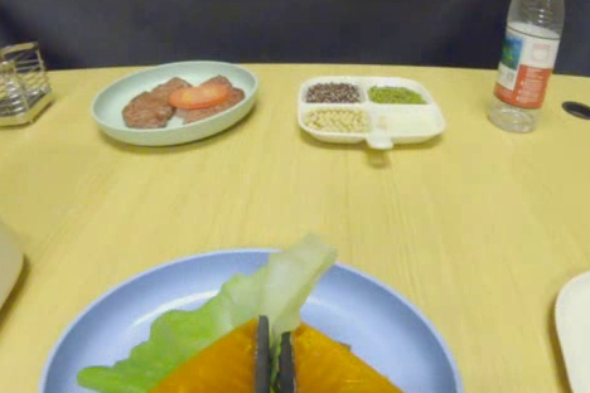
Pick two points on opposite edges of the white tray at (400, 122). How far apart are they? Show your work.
True size ≈ 16.4 cm
Edges: (298, 112), (440, 112)
Apparent size = 440 - 298 = 142 px
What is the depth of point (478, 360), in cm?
18.3
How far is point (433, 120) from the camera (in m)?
0.428
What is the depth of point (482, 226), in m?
0.294
